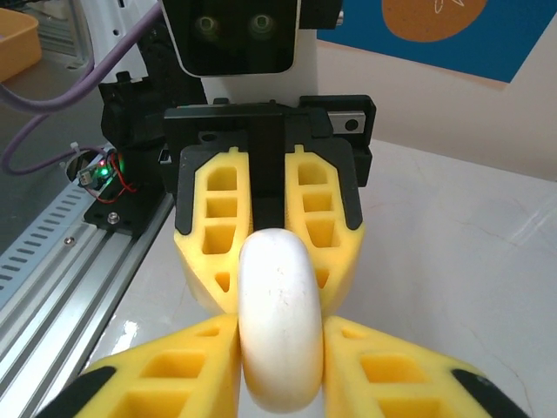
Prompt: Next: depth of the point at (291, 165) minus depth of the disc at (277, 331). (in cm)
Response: Roughly 5 centimeters.

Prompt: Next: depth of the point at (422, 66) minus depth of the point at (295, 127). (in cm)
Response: Roughly 46 centimeters.

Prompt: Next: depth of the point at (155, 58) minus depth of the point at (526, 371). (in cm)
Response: Roughly -9 centimeters.

